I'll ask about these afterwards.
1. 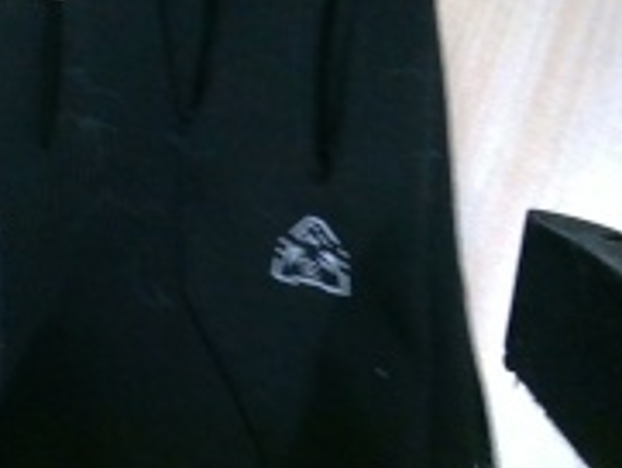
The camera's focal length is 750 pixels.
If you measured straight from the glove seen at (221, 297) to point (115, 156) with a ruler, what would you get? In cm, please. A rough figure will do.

roughly 4 cm

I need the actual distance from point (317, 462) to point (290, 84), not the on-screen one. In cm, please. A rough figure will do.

roughly 8 cm

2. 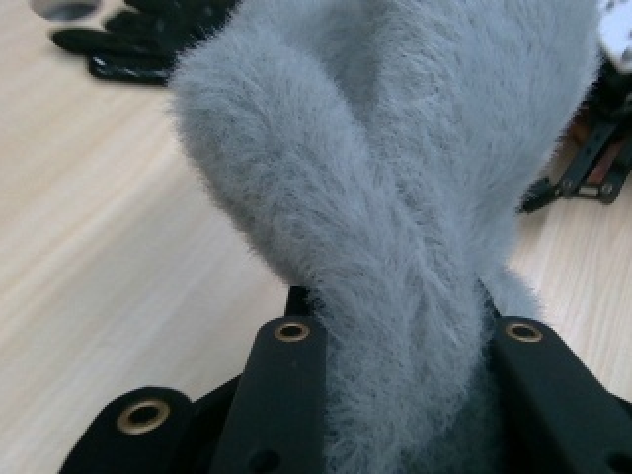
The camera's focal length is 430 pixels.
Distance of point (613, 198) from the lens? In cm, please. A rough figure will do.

roughly 25 cm

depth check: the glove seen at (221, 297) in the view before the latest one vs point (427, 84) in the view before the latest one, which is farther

point (427, 84) in the view before the latest one

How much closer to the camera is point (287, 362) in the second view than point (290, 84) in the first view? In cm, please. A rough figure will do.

10 cm

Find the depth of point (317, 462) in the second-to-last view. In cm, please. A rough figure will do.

roughly 12 cm

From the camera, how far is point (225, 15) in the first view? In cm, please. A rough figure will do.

roughly 17 cm

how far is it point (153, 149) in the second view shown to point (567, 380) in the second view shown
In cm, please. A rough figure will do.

roughly 28 cm

